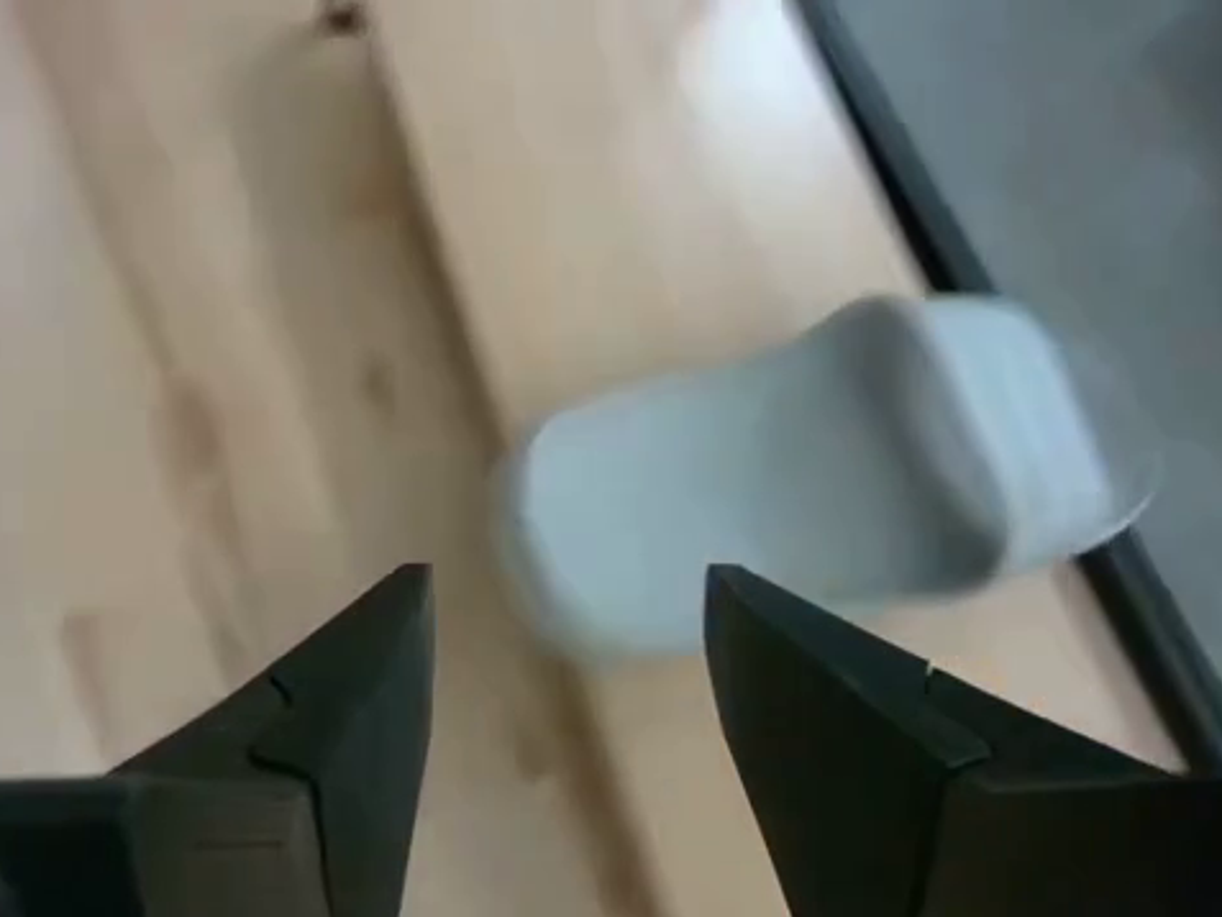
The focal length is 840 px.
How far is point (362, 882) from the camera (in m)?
0.07
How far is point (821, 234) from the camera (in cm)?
34.6
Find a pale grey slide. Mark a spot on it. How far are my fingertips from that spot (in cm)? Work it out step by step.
Where the fingertips would meet: at (594, 598), depth ≈ 10.9 cm
Pale grey slide: at (905, 459), depth ≈ 27.8 cm
Forward = object depth - fingertip depth = 27.8 - 10.9 = 16.9 cm
Right of the fingertips ≈ 12.0 cm
Down from the fingertips ≈ -1.7 cm
Straight-line distance = sqrt(forward^2 + right^2 + down^2) = sqrt(16.9^2 + 12.0^2 + (-1.7)^2) = 20.8 cm
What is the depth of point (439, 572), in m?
0.30
